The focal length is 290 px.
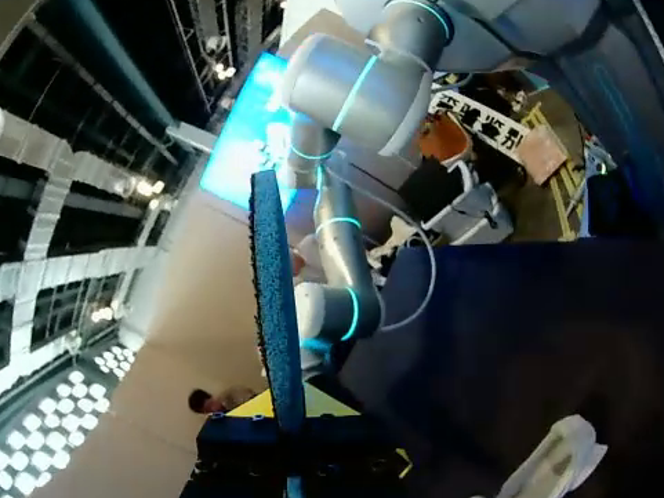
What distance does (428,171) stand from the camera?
4.875 ft

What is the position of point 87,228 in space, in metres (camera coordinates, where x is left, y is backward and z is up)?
(4.520, -4.055, 0.506)

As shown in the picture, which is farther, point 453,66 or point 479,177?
point 479,177

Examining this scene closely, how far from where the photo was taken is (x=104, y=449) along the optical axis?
4.099 ft

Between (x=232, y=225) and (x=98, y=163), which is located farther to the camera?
(x=98, y=163)

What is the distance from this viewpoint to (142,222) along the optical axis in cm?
585.6

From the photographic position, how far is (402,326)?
84.8cm

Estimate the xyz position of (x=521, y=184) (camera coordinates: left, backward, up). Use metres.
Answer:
(-1.293, -1.650, 0.459)

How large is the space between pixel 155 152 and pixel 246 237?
203.63 inches

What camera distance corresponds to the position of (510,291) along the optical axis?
527mm

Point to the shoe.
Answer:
[533, 494]

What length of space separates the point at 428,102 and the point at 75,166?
4.810 metres

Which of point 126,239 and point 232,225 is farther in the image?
point 126,239

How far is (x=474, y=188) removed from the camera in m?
1.441

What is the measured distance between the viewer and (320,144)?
19.61 inches

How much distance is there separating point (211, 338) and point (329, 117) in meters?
2.461

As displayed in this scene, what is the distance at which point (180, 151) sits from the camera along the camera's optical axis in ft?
21.021

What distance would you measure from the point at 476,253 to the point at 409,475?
1.818 ft

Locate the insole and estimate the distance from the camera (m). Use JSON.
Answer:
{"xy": [275, 294], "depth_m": 0.072}
